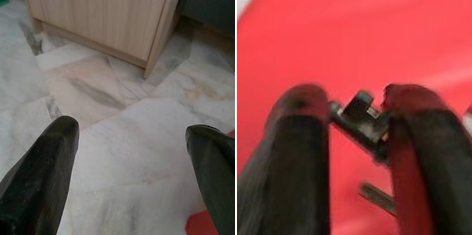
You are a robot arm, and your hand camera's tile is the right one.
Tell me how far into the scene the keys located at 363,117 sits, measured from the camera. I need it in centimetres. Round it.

10

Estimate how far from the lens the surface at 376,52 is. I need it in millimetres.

187

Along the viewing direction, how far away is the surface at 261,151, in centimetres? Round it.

7

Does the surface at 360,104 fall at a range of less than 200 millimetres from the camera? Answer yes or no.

Yes

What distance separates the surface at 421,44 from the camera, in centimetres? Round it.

19

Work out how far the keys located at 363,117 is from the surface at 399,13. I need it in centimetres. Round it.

11

